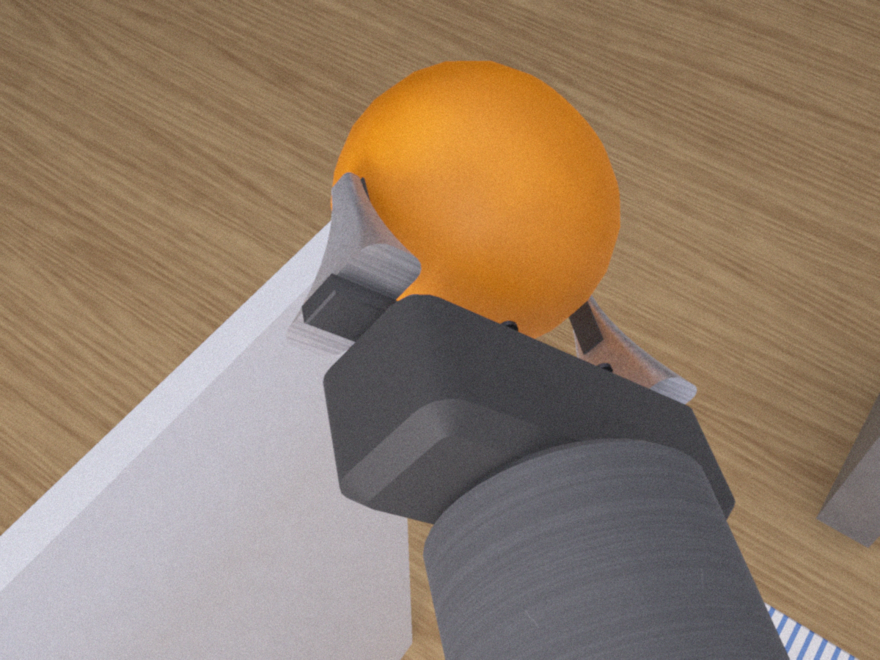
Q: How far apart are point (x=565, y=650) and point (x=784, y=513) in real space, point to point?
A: Between point (x=565, y=650) and point (x=784, y=513), the distance is 122.5 centimeters.
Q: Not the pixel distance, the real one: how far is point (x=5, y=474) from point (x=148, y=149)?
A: Going straight from point (x=5, y=474) to point (x=148, y=149) covers 65.1 centimeters.
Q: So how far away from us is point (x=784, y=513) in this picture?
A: From the viewpoint of this photo, point (x=784, y=513) is 128.7 centimeters away.
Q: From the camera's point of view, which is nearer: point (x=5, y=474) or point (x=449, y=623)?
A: Checking point (x=5, y=474) against point (x=449, y=623), the one with less depth is point (x=449, y=623).
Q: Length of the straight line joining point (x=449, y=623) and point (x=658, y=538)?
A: Point (x=449, y=623) and point (x=658, y=538) are 4.4 centimeters apart.
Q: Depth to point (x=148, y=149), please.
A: Point (x=148, y=149) is at a depth of 169.0 centimeters.
